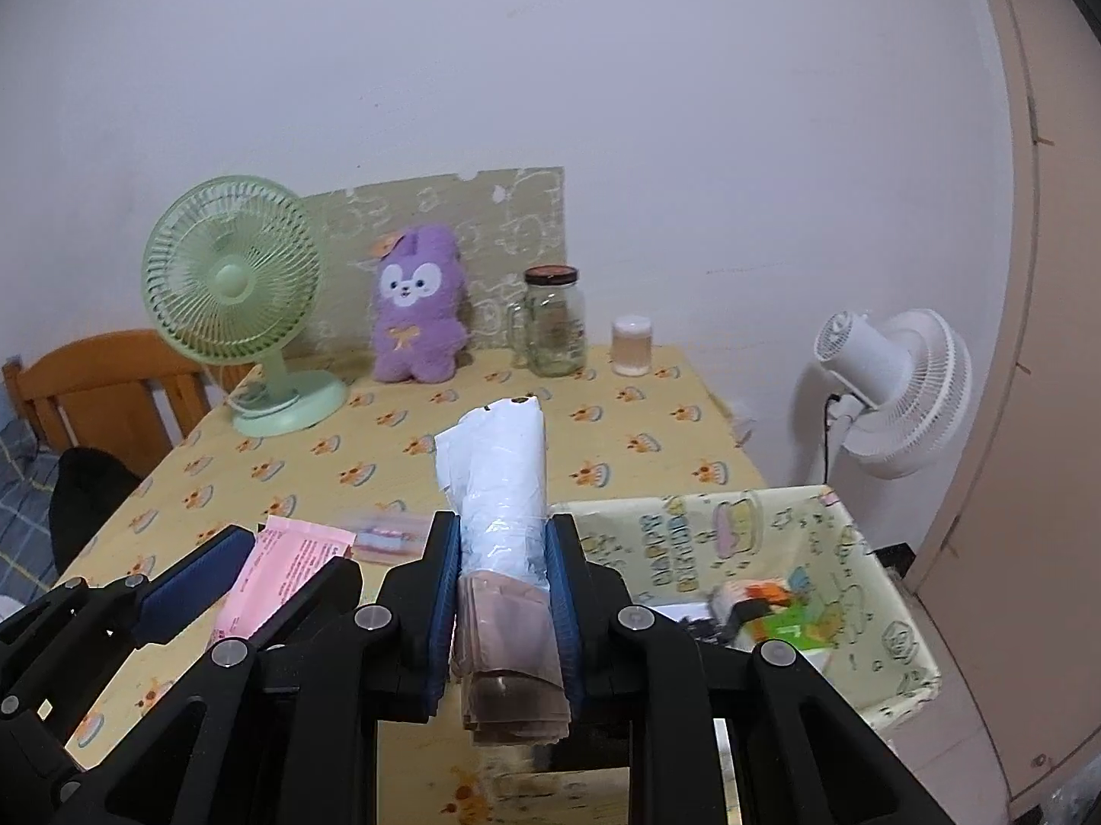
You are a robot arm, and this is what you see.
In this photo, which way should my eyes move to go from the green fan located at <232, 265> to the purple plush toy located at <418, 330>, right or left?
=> right
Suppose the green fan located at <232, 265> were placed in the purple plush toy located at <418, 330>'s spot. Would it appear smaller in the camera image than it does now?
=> yes
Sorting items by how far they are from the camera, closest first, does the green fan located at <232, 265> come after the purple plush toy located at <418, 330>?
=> no
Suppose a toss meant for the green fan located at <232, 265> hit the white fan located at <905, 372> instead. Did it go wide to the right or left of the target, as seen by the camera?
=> right
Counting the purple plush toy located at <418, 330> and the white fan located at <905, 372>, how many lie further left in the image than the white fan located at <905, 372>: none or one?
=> one
